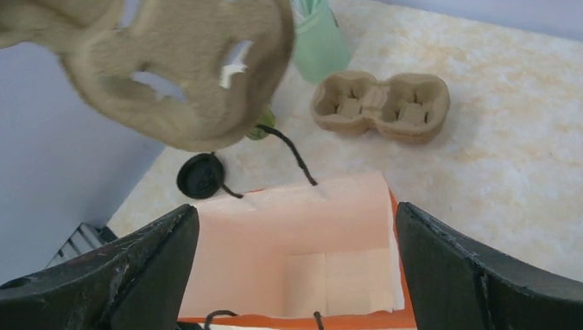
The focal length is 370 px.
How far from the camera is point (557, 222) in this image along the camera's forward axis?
47.1 cm

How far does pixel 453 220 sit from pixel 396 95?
21.4cm

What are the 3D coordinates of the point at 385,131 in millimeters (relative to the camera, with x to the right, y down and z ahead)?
(145, -51, 568)

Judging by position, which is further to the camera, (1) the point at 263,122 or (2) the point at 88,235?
(2) the point at 88,235

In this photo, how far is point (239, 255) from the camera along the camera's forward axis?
0.458m

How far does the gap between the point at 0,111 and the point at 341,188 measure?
2.019 ft

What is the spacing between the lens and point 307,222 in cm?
44.0

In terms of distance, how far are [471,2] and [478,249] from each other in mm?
677

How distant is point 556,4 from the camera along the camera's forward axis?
543 millimetres

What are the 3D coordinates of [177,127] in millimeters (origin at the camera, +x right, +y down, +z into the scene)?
(-56, -19, 187)

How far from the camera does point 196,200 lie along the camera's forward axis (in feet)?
2.398

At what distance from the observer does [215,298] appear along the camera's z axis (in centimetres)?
40.3

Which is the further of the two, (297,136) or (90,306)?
(297,136)

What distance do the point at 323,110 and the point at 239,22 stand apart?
47.8 cm

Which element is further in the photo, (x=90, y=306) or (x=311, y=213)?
(x=311, y=213)

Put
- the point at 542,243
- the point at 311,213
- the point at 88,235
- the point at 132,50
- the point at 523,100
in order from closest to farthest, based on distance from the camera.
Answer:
the point at 132,50
the point at 311,213
the point at 542,243
the point at 523,100
the point at 88,235

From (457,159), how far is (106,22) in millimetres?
524

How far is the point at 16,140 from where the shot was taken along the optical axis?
671mm

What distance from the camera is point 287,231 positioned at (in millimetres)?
475

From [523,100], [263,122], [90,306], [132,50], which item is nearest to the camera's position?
[90,306]

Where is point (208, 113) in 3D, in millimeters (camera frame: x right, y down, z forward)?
(-39, -25, 180)

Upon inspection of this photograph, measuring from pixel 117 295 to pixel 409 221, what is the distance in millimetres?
93

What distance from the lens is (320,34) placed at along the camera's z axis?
0.637 metres
